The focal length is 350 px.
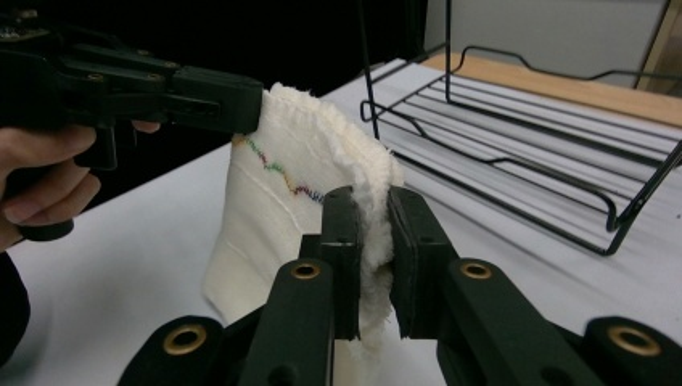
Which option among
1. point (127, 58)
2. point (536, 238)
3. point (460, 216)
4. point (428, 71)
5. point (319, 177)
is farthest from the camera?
point (428, 71)

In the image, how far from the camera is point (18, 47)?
14.5cm

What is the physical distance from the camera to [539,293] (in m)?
0.197

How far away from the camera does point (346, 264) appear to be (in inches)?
2.96

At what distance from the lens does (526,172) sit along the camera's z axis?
27.3 cm

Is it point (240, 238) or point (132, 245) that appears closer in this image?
point (240, 238)

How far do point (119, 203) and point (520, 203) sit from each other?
1.163 ft

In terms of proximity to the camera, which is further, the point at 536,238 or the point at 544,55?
the point at 544,55

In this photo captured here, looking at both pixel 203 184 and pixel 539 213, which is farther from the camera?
pixel 203 184

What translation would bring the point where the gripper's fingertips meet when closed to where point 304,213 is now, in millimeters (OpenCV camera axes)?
(-24, 2, 37)

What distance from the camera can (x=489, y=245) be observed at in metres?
0.228

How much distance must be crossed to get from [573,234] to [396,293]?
193 mm

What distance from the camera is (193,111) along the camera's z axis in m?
0.165

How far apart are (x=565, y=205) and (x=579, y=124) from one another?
4.33 inches

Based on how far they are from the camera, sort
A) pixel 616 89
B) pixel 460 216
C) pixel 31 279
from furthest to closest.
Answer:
pixel 616 89
pixel 31 279
pixel 460 216

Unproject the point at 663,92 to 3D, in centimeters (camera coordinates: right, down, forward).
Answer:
(115.4, -35.8, 124.1)

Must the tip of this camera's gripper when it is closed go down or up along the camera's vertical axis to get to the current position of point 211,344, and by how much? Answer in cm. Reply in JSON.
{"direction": "down", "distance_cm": 1.7}

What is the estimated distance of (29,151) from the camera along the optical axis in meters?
0.146

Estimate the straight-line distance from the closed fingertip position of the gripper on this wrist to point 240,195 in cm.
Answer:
9.5

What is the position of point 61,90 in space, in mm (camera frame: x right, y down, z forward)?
(-108, -40, 135)

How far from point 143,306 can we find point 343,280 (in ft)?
0.728

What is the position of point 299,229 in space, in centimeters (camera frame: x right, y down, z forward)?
(-1.8, 1.6, 15.5)

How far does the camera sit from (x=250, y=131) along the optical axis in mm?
174

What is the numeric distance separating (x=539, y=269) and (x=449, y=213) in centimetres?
6.9

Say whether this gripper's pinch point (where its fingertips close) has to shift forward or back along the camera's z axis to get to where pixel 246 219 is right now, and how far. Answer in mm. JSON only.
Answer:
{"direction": "forward", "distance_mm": 72}

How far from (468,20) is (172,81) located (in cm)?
157.4

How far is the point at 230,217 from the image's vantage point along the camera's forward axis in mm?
192
